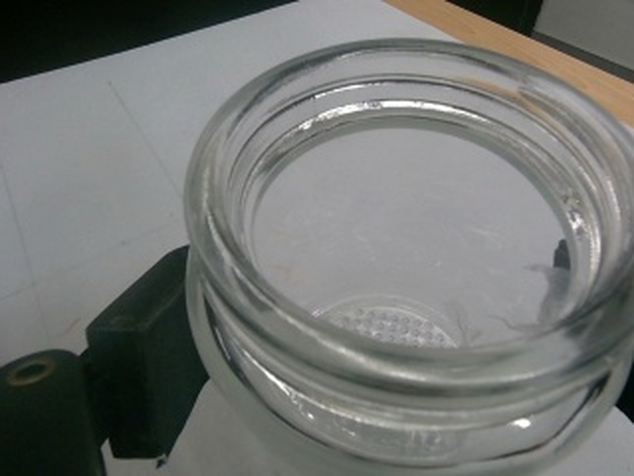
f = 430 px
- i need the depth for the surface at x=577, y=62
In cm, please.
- approximately 40.5 centimetres
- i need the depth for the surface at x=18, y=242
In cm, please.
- approximately 27.1 centimetres
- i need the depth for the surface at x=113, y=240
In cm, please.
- approximately 26.6 centimetres
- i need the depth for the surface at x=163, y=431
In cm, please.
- approximately 7.2 centimetres
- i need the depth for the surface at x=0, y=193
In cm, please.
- approximately 30.0 centimetres
